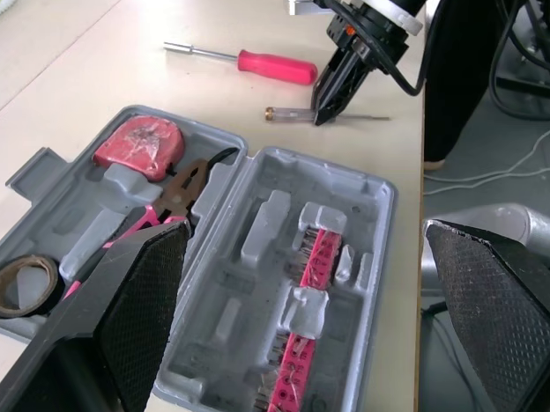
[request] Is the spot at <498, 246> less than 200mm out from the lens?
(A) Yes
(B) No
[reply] A
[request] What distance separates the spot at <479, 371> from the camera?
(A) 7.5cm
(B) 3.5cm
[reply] A
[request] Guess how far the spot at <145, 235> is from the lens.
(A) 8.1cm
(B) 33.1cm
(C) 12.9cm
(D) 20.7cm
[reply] A
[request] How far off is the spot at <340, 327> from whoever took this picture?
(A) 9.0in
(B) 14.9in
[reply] A
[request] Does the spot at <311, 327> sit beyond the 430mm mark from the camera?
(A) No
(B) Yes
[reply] A
